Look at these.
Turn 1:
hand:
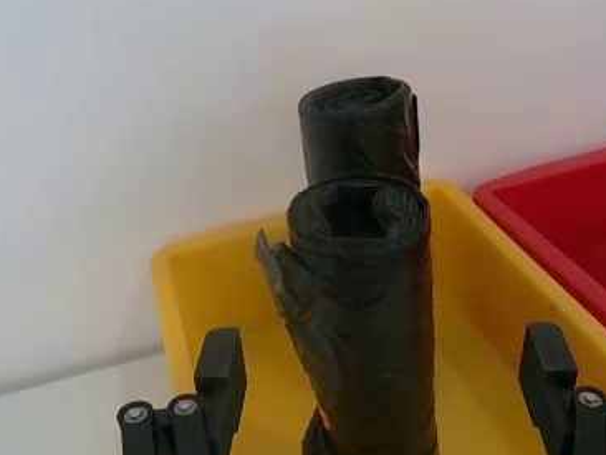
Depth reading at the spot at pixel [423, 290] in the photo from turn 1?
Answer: 7.2 in
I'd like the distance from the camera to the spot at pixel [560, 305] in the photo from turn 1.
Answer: 11.2 in
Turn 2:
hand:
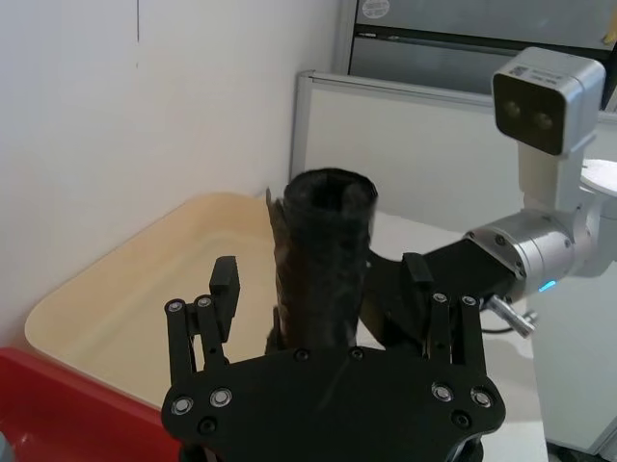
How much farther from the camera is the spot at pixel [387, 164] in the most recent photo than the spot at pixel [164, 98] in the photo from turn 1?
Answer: 20.9 in
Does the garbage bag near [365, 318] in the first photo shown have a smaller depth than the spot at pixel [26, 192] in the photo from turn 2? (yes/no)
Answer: Yes
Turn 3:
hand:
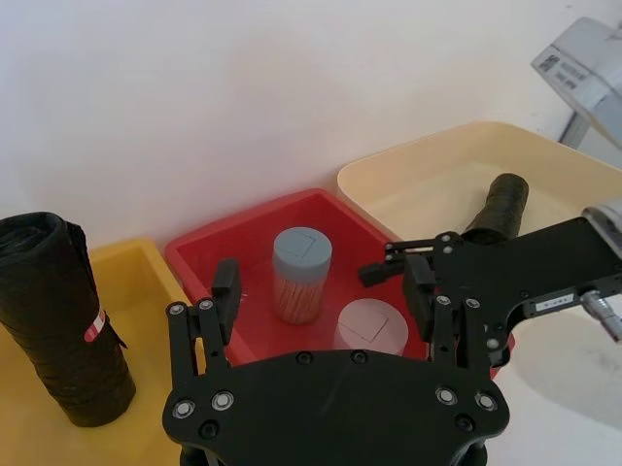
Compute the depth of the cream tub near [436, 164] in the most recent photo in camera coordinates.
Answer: 22.8 in
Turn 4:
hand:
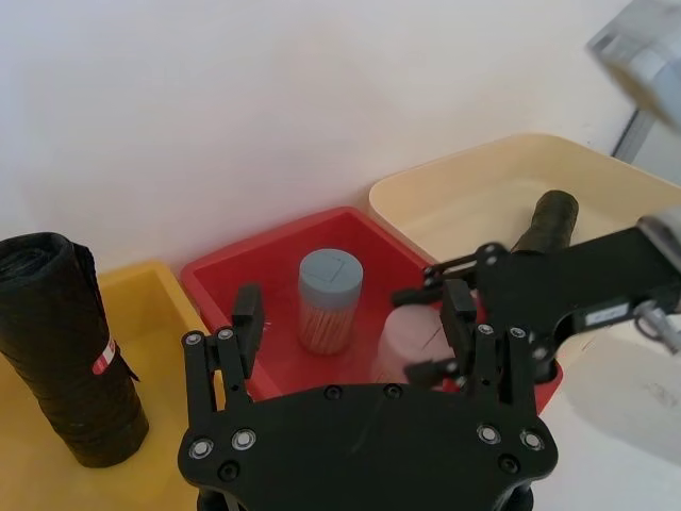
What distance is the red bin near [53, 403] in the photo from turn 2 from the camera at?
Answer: 13.1 in
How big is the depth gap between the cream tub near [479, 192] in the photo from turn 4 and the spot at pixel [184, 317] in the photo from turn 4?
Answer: 11.7 in
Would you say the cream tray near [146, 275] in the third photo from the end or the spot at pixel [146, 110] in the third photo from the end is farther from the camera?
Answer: The cream tray near [146, 275] in the third photo from the end
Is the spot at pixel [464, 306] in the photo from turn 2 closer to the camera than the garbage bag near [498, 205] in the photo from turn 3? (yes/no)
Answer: Yes
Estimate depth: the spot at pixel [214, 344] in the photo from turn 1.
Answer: 6.7 in
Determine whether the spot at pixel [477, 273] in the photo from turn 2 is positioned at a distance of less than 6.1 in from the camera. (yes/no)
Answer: No
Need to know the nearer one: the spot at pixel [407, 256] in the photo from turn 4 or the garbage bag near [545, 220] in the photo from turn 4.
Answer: The spot at pixel [407, 256] in the photo from turn 4
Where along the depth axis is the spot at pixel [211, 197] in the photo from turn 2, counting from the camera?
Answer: 24.3 in
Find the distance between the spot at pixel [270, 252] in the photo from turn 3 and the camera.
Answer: 16.5 in
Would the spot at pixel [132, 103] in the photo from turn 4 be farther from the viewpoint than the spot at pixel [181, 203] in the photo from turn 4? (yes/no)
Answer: No
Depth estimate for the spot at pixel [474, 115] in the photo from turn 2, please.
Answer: 29.8 in
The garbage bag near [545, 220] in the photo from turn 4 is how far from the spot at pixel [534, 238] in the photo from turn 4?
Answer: 2.1 in
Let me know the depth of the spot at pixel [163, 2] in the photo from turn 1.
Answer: 11.8 in
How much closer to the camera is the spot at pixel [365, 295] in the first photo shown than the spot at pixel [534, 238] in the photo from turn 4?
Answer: 12.2 in
